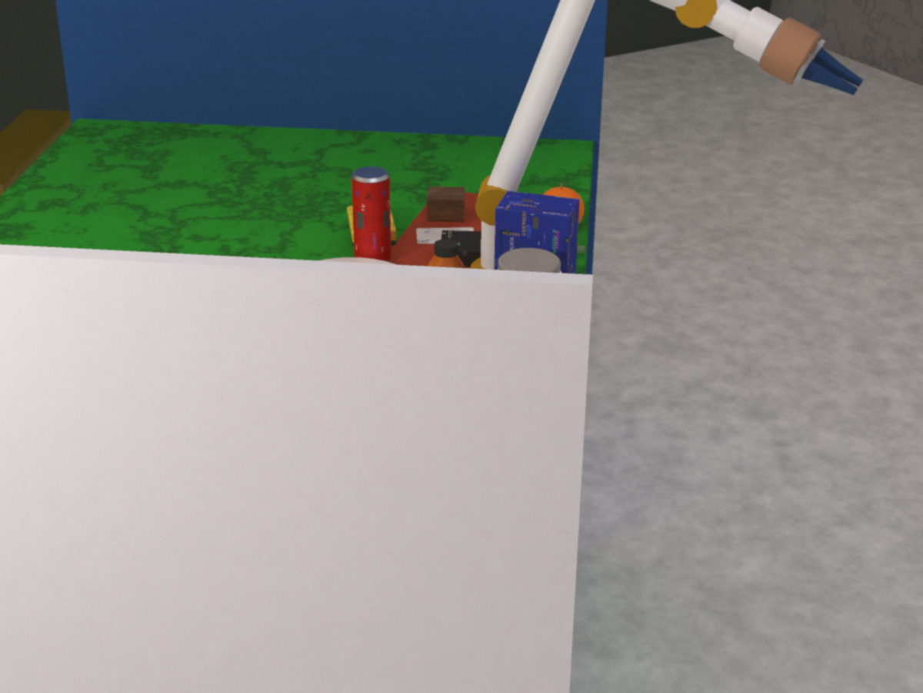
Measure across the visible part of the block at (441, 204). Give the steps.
Actual size ~ 5.6 cm
Edges: (427, 204), (464, 204)
Size in the image = 464 - 427 = 37 px
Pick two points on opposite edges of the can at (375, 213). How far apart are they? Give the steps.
Actual size ~ 5.2 cm
Edges: (353, 214), (390, 213)
Size in the image = sqrt((390 - 353)**2 + (214 - 213)**2) = 37 px
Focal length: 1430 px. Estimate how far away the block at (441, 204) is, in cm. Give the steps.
Depth = focal length * actual size / size in the image = 1430 * 5.6 / 37 = 216.4 cm
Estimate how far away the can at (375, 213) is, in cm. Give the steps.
Depth = focal length * actual size / size in the image = 1430 * 5.2 / 37 = 201.0 cm
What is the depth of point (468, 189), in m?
2.29
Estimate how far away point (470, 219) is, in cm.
218.5
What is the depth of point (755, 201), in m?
4.55
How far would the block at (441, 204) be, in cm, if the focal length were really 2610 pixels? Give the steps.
Depth = focal length * actual size / size in the image = 2610 * 5.6 / 37 = 395.0 cm
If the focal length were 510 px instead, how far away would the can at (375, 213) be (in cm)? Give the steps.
Depth = focal length * actual size / size in the image = 510 * 5.2 / 37 = 71.7 cm
